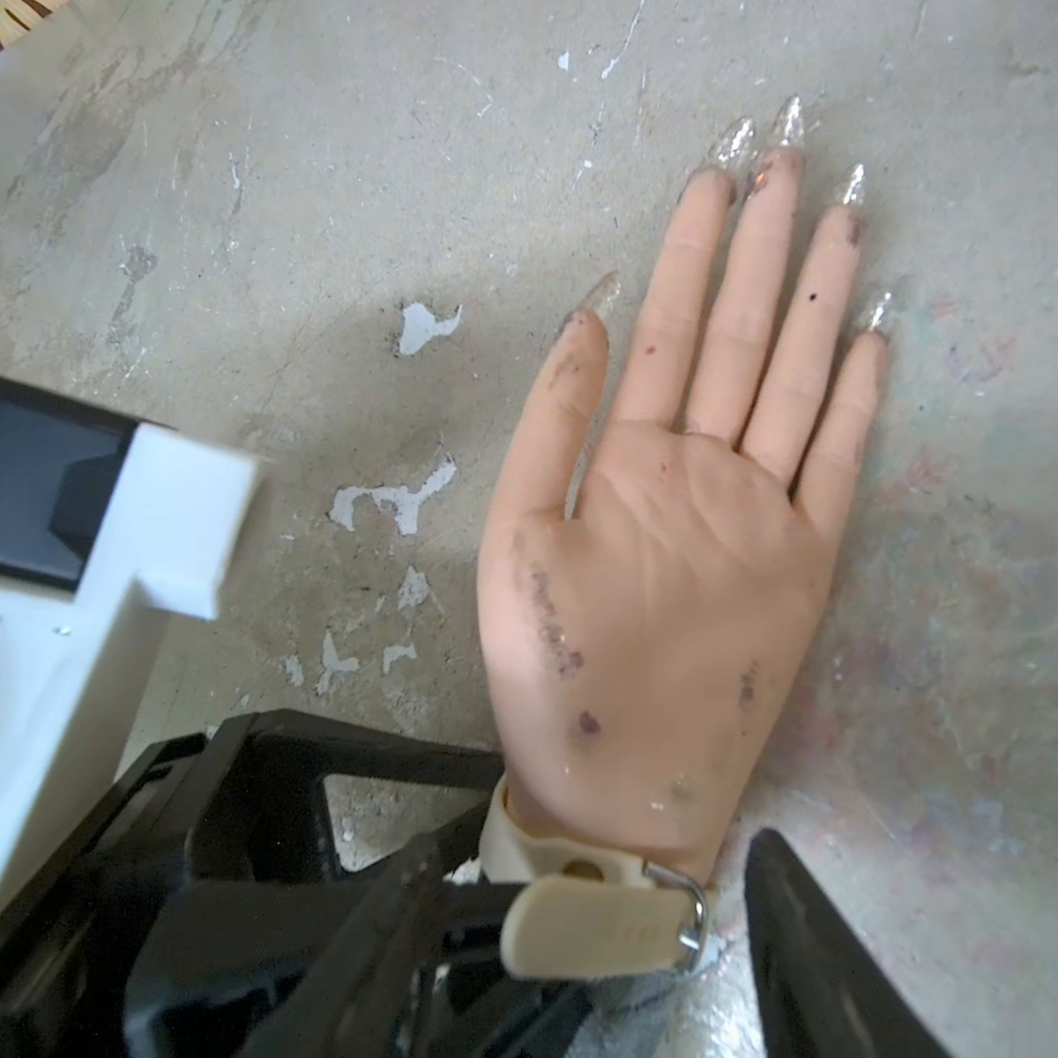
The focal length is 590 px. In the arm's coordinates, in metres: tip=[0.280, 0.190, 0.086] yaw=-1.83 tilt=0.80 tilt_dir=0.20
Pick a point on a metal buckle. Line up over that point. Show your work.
Metal buckle: pixel (672, 879)
Going straight down, the gripper lands at: (669, 815)
Offset right in the picture ≈ 0.000 m
Offset up in the picture ≈ -0.012 m
Picture right, in the arm's axes = (cos(yaw), sin(yaw)) = (cos(-1.83), sin(-1.83)) = (-0.256, -0.967)
Picture up, in the arm's axes = (-sin(yaw), cos(yaw)) = (0.967, -0.256)
Move = offset right × picture right + offset up × picture up = 0.000 × (-0.256, -0.967) + (-0.012) × (0.967, -0.256) = (-0.012, 0.003) m
Target = tip + move = (0.280, 0.190) + (-0.012, 0.003) = (0.268, 0.193) m
Distance to move = √((-0.012)² + 0.003²) = 0.012 m
Lined up before the move (within 0.02 m)? 0.012 < 0.02, so yes
